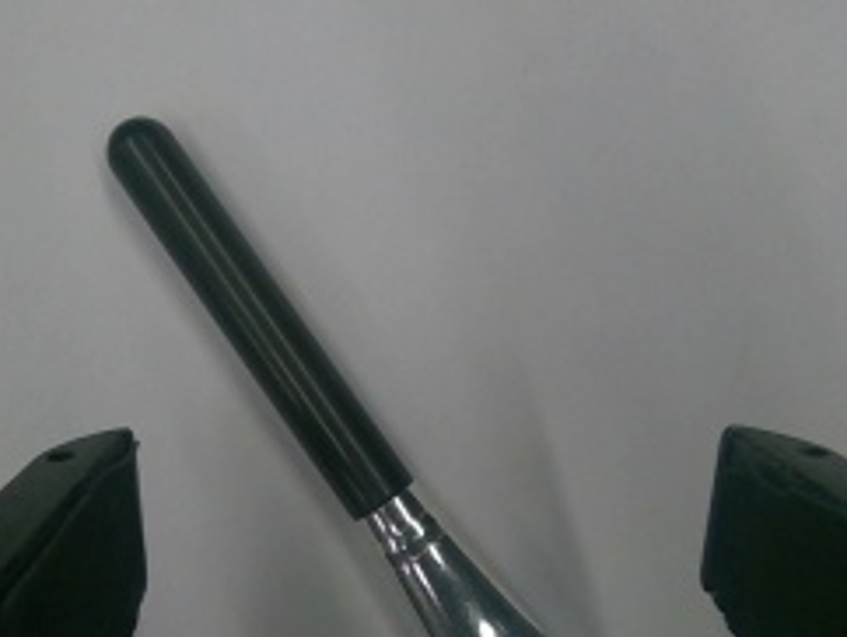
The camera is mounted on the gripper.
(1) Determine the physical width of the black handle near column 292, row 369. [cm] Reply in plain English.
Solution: 1.2 cm or so.
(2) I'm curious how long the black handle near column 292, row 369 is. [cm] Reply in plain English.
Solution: I'd say 7.7 cm.
